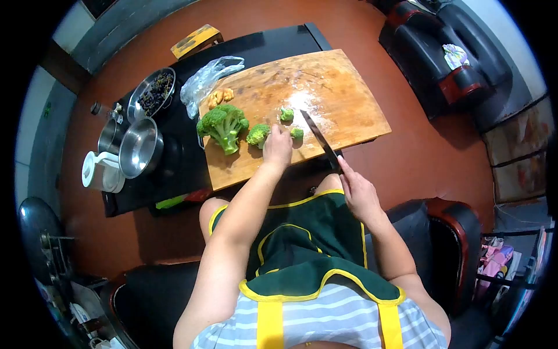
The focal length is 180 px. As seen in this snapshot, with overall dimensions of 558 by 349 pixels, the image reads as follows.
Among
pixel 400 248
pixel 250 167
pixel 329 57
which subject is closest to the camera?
pixel 400 248

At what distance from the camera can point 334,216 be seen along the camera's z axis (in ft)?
1.544

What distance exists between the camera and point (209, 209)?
1.578 ft

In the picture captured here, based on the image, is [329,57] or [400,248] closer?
[400,248]

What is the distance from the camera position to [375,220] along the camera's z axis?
1.018ft

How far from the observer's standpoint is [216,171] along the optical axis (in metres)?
0.490

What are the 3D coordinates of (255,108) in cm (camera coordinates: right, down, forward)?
(-9.9, -20.4, 51.7)

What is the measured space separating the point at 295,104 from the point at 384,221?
40.1cm

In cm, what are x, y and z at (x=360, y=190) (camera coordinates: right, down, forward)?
(14.0, 2.9, 32.3)

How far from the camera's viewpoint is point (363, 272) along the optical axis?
0.785 ft

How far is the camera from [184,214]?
3.157 feet

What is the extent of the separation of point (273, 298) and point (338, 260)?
0.120m

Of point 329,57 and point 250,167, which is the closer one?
point 250,167

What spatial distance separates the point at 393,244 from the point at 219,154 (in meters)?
0.504

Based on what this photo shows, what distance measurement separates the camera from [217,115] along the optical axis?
1.255 ft

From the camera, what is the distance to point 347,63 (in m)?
0.541

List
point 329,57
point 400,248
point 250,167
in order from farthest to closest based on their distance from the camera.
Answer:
point 329,57 → point 250,167 → point 400,248

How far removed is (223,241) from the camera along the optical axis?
0.907 ft

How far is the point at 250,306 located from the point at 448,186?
160.6cm

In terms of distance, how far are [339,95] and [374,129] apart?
0.156m

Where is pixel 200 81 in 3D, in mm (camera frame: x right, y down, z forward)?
(-295, -318, 496)

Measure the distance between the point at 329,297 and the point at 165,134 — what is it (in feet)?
2.381
